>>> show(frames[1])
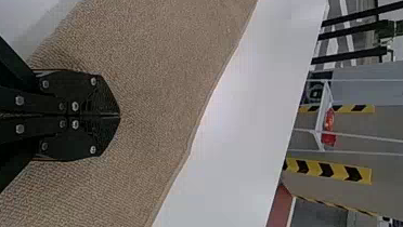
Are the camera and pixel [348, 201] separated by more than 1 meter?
Yes.
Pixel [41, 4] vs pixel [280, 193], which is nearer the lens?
Pixel [41, 4].
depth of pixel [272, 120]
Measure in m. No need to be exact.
About 0.4 meters.
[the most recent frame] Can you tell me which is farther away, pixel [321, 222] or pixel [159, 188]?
Pixel [321, 222].
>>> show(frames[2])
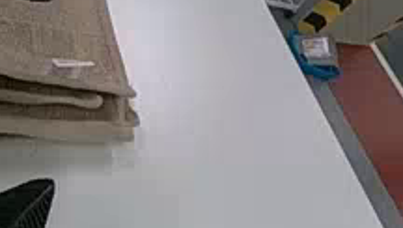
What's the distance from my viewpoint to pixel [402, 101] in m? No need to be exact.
About 2.7 meters.
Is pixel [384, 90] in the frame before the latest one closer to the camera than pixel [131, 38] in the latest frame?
No.
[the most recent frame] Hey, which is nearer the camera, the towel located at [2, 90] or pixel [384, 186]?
The towel located at [2, 90].
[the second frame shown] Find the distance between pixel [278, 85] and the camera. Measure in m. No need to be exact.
About 0.5 meters.
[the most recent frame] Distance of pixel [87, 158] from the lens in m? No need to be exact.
About 0.3 meters.
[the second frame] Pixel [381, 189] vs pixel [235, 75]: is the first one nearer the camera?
No.
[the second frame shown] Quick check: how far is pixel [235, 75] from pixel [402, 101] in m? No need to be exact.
About 2.7 meters.
